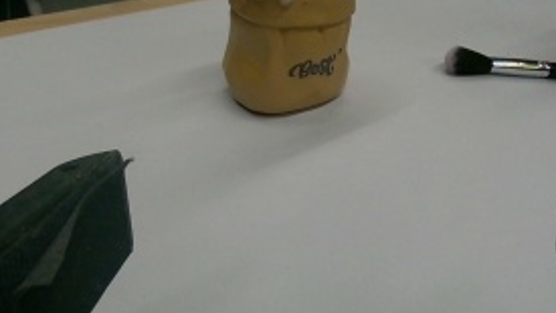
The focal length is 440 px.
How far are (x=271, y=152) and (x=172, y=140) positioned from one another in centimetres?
5.9

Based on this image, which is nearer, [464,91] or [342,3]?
[342,3]

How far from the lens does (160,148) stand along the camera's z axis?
0.255m

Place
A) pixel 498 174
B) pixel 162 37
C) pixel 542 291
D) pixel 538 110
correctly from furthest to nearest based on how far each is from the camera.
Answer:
pixel 162 37 → pixel 538 110 → pixel 498 174 → pixel 542 291

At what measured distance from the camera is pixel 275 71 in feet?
0.856

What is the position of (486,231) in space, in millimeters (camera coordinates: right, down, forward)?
(101, 36, 208)

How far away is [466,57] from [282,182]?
7.59 inches

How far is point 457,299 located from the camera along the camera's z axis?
178 mm

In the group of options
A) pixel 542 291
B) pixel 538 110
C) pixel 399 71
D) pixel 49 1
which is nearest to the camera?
pixel 542 291

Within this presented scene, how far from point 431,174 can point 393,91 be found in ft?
0.306

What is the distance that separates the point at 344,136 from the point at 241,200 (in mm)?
83

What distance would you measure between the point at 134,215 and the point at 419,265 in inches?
5.25

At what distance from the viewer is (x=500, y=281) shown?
185 millimetres

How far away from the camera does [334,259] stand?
193 millimetres

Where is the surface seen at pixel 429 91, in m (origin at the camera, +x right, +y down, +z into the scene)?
(0.111, -0.048, 0.316)

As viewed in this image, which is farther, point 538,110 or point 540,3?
point 540,3

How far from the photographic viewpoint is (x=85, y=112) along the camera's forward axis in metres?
0.284

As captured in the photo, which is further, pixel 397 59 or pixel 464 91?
pixel 397 59

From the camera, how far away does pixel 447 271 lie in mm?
189

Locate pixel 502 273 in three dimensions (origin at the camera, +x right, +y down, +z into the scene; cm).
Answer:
(9.8, 5.1, 18.8)

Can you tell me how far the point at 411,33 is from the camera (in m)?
0.403

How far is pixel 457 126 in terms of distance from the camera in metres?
0.279

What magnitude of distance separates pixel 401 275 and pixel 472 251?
0.039 metres
